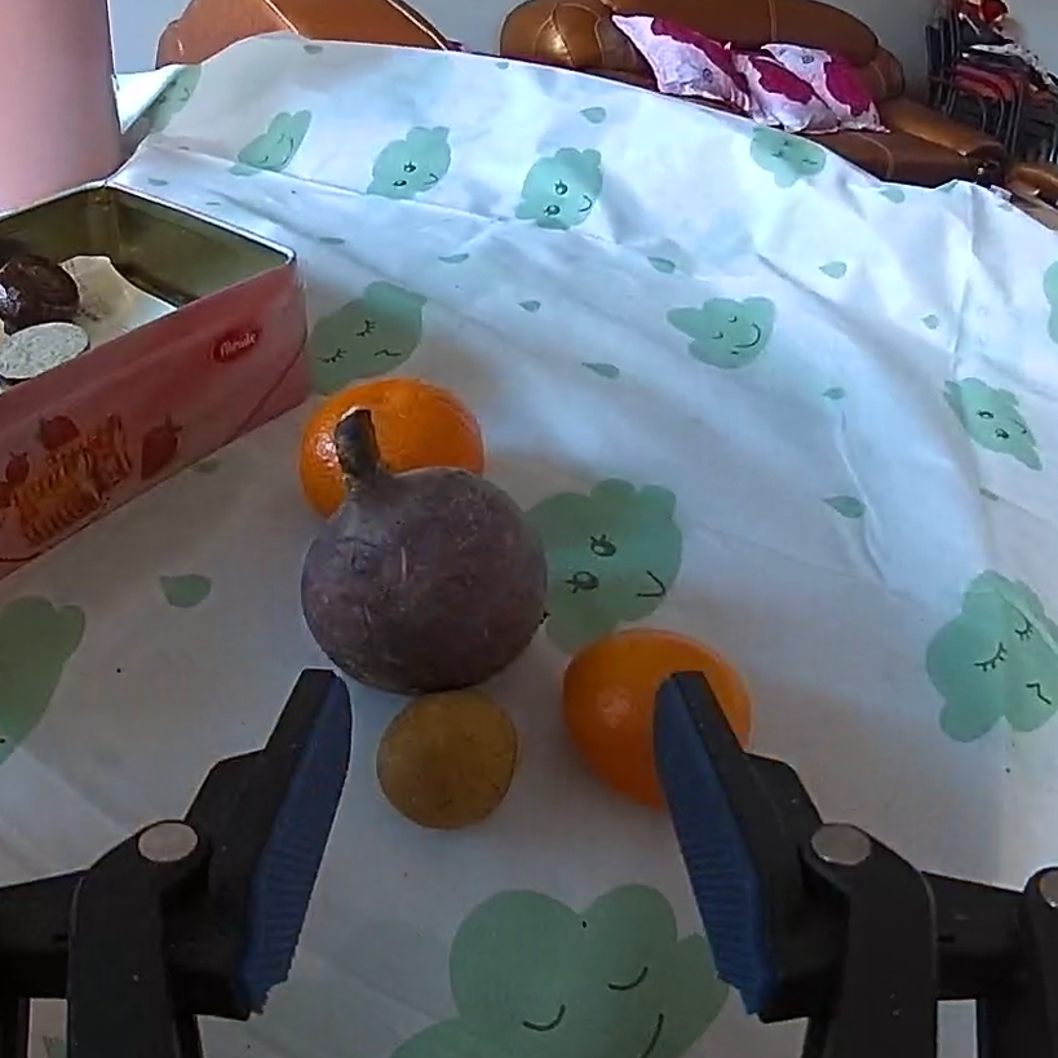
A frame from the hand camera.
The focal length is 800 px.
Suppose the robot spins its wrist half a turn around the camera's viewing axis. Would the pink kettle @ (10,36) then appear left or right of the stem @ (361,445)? right
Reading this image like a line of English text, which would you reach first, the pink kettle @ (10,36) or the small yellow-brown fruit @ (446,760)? the pink kettle
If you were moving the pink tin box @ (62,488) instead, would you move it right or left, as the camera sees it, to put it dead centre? right
